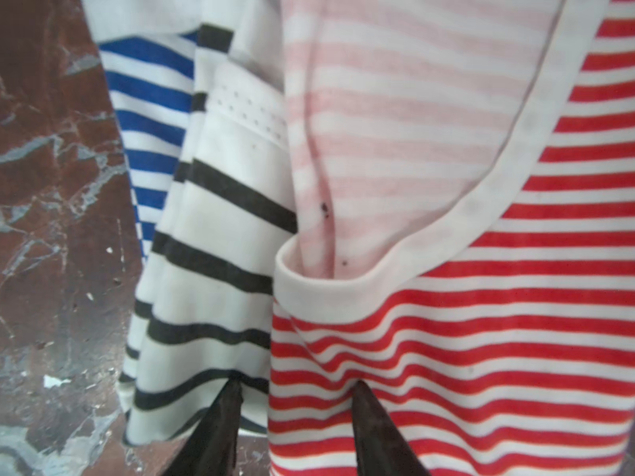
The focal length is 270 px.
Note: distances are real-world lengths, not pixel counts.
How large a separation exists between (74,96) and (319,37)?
85 millimetres

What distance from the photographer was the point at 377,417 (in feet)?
0.250

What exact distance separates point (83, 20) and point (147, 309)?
0.090 m

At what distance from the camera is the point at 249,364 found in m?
0.084

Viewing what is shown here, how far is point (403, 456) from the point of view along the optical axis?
2.53 inches

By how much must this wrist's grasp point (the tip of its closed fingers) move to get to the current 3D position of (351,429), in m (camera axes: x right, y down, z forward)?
(0.020, 0.012, 0.001)

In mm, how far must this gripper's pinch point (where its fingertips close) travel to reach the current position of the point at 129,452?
83

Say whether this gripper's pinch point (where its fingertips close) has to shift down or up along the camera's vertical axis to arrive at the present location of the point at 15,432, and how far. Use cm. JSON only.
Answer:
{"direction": "down", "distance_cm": 2.1}

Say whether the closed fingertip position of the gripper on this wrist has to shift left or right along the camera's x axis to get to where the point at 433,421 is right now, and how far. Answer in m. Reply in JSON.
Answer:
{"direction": "right", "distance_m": 0.050}

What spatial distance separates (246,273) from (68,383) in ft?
0.318

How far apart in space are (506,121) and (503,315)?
0.192ft

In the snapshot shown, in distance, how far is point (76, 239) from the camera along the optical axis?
3.55 inches

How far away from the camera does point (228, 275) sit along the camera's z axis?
0.220 feet

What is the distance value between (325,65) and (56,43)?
90 mm

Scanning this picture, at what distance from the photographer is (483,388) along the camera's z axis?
10.0cm

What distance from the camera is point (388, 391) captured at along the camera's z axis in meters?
0.095

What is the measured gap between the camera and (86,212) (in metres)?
0.090

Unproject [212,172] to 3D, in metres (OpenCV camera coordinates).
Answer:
(-0.026, -0.015, 0.062)

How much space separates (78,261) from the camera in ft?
0.300

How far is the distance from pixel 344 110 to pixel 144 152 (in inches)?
2.18

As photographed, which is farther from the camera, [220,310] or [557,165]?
[557,165]

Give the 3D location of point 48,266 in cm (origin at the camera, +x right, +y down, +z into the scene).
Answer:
(-9.9, 1.0, 8.9)

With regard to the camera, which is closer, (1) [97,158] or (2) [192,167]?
(2) [192,167]

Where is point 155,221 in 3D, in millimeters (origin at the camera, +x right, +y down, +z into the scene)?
(-47, -4, 73)

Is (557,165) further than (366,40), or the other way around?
(557,165)
